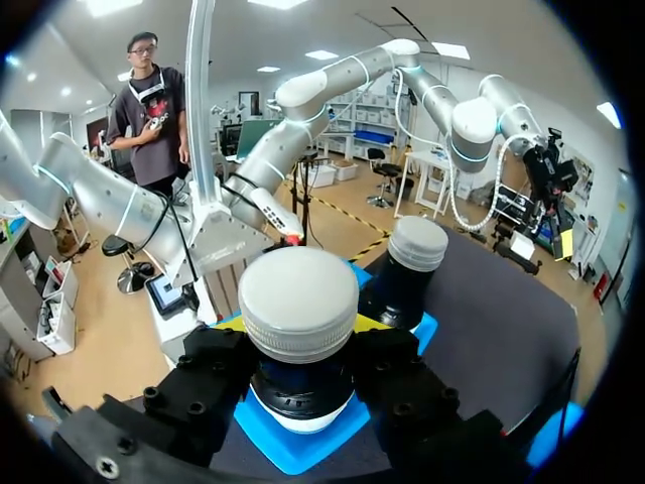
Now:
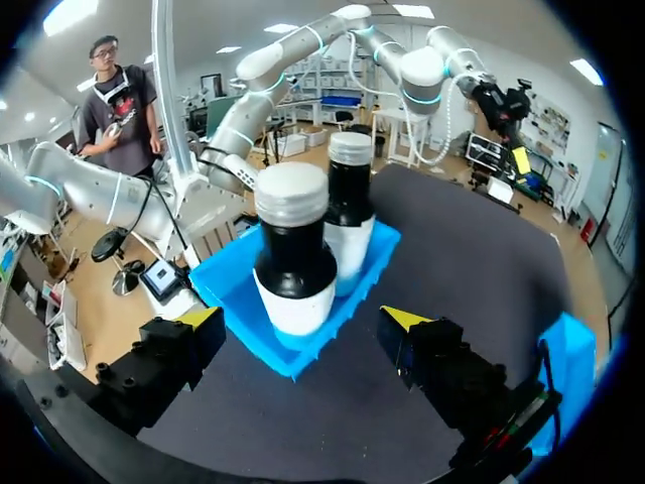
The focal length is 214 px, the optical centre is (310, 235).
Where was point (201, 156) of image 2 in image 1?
[226, 183]
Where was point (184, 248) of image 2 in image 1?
[195, 280]
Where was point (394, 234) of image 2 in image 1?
[431, 323]
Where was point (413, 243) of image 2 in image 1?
[441, 319]
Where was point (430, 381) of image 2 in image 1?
on the gripper
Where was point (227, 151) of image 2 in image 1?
[255, 183]
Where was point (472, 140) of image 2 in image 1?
[498, 190]
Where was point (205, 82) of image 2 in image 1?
[242, 97]
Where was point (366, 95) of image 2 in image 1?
[399, 134]
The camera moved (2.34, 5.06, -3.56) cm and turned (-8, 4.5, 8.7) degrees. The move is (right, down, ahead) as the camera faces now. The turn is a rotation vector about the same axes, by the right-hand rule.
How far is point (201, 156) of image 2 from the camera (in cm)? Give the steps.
Match in image 1: (226, 183)
Lens distortion: too large to triangulate
Depth by eye ≈ 49.5 cm
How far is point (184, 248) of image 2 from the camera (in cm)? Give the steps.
Match in image 1: (195, 280)
Lens distortion: too large to triangulate
Depth by eye ≈ 43.9 cm
